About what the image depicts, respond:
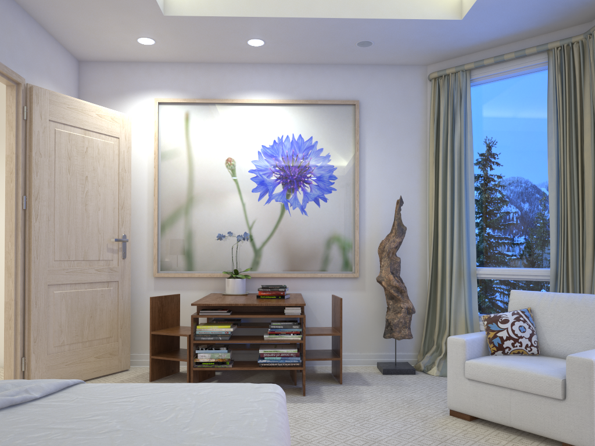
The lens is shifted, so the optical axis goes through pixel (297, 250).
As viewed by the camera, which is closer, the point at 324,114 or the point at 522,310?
the point at 522,310

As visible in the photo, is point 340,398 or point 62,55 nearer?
point 340,398

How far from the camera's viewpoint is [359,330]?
4.26m

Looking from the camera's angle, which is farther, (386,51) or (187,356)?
(386,51)

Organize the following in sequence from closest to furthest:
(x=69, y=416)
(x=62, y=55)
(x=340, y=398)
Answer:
1. (x=69, y=416)
2. (x=340, y=398)
3. (x=62, y=55)

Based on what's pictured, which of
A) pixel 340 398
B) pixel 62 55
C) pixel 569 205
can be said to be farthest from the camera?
pixel 62 55

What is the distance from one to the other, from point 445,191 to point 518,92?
893mm

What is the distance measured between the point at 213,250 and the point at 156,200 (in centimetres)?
62

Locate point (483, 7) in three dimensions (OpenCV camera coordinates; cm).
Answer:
(118, -155, 328)

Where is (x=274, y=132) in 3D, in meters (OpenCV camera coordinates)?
(-0.19, -0.97, 4.24)

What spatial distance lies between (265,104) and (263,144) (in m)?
0.34

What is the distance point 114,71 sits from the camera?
4.23 meters

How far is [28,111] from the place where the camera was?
11.0 feet

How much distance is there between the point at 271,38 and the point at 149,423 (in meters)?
3.22

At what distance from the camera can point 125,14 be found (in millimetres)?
3391

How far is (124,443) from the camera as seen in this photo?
3.50ft

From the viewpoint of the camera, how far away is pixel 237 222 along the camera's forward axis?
423 centimetres

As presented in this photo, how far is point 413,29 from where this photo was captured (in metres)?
3.61

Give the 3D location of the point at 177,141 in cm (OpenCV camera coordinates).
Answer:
(-99, -90, 422)

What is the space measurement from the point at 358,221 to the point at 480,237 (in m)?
0.97

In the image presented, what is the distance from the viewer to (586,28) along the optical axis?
11.5 ft

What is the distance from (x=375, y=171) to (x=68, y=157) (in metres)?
2.34

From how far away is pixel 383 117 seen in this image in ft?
14.0
